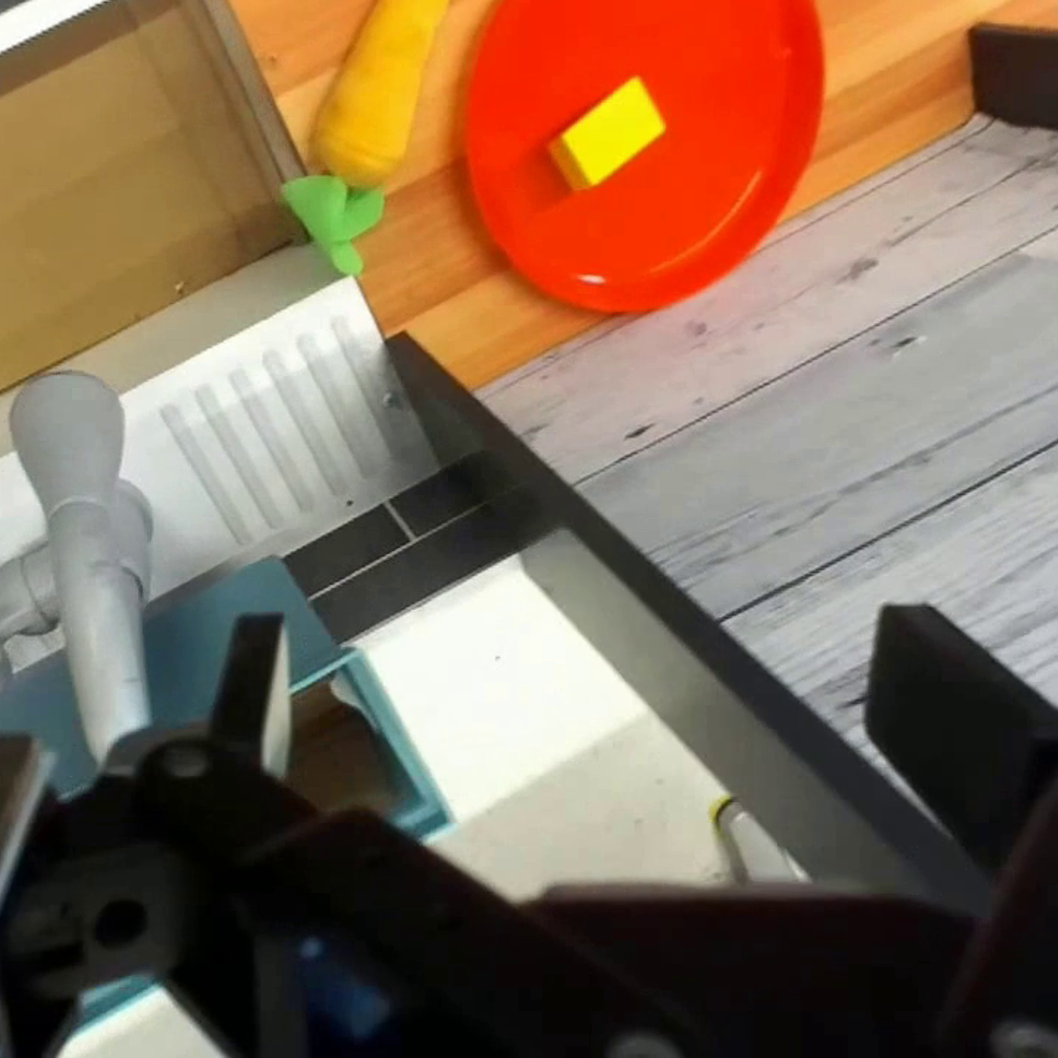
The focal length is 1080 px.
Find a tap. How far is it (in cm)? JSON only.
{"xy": [91, 567], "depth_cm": 31.1}
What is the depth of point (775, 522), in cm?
38.5
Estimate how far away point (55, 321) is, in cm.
57.0
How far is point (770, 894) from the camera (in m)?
0.097
